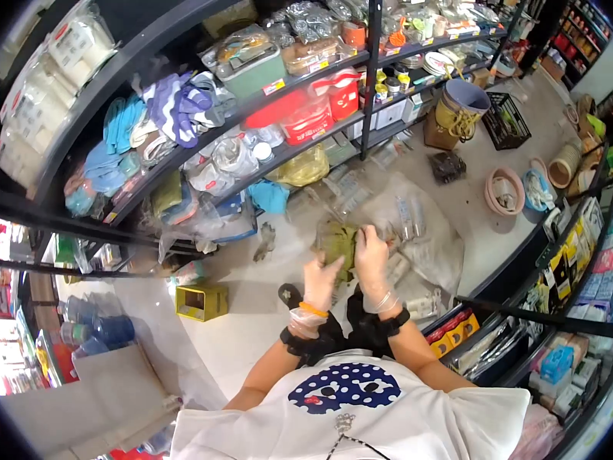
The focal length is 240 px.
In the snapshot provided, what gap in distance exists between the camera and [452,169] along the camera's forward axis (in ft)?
4.229

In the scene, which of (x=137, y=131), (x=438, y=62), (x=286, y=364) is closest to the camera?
(x=286, y=364)

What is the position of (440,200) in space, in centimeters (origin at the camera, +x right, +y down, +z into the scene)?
(83.3, -18.2, 128.9)

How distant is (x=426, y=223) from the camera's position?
1.212 metres

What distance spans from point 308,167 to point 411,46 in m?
0.808

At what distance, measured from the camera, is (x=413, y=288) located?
1314 mm

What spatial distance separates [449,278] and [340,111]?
42.94 inches

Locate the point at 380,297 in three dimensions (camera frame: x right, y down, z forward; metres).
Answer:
(0.135, 0.125, 0.407)

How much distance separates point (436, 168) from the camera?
130.3cm

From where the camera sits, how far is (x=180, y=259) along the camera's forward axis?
4.646 ft

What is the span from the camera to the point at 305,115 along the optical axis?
2.747 feet

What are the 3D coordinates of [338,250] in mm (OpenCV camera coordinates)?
(59, 38, 430)

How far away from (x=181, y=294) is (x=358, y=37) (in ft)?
5.034

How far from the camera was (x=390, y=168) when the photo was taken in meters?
1.346

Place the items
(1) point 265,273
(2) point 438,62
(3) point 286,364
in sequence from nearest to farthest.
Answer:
(3) point 286,364
(2) point 438,62
(1) point 265,273

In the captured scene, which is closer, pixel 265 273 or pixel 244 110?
pixel 244 110

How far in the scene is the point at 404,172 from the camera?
4.308ft

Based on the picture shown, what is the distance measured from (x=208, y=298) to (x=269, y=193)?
720mm

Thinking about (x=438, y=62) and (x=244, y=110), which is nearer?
(x=244, y=110)

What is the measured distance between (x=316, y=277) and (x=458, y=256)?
1.168m

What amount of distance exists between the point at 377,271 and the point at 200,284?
1373 mm

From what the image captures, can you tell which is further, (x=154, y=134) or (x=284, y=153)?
(x=284, y=153)

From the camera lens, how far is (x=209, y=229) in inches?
40.71
